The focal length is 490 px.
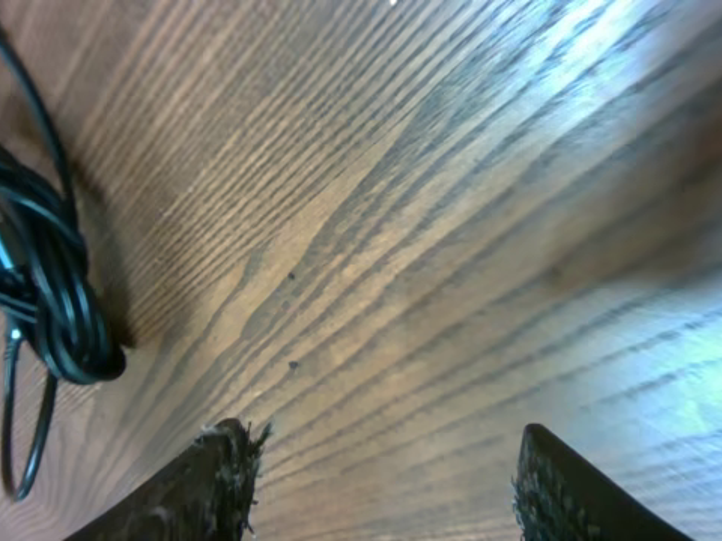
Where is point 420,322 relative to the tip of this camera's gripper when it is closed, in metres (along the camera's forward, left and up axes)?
(0.047, -0.012, 0.019)

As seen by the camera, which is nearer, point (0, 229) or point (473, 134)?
point (473, 134)

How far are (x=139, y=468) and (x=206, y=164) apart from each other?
0.215 metres

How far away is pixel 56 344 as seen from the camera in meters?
0.197

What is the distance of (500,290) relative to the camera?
0.407ft

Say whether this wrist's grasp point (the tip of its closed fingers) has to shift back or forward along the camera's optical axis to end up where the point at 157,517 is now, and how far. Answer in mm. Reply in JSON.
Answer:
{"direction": "back", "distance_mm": 35}

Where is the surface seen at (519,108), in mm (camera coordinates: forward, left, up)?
(104, -35, 35)

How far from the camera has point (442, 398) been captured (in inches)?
5.85

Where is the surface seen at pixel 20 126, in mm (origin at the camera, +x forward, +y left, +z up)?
(211, 141, 60)

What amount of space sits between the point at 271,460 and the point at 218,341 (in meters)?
0.059

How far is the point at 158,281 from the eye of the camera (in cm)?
20.3

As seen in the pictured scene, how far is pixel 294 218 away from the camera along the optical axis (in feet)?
0.495

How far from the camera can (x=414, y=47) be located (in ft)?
0.363

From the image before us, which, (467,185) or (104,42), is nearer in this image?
(467,185)

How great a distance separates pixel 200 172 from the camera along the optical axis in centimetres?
16.4

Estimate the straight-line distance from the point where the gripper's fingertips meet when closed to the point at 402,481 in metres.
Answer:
0.090

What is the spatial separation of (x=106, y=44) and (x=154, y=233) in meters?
0.066

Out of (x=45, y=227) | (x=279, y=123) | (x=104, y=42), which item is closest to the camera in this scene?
(x=279, y=123)

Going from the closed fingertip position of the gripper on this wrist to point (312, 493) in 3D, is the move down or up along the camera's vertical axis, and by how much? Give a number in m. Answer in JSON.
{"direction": "down", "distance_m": 0.060}

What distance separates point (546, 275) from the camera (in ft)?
0.380

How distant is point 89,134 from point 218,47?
7.8cm

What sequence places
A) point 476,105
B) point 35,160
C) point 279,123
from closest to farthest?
point 476,105 → point 279,123 → point 35,160

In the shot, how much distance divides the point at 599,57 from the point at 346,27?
59mm

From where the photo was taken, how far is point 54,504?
41.7 cm

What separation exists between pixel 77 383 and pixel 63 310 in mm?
38

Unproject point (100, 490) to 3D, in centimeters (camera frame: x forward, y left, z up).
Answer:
(34.5, 17.8, -15.1)
